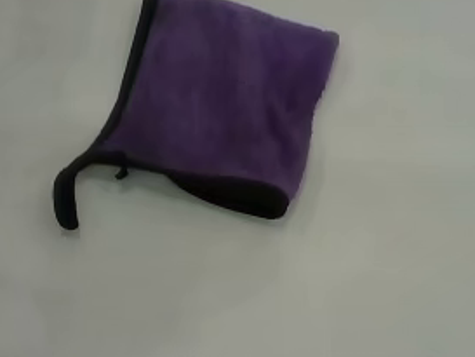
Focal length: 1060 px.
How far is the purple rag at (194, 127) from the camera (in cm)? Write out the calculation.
Real size: about 10.6 cm
Edge pixels: (114, 106), (304, 156)
Size in the image = sqrt((304 - 114)^2 + (156 - 106)^2) = 196 px
Distance from the camera = focal length * real size / size in the image = 1060 * 10.6 / 196 = 57.3 cm
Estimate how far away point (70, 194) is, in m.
0.533
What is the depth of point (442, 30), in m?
0.611
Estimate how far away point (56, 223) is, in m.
0.536
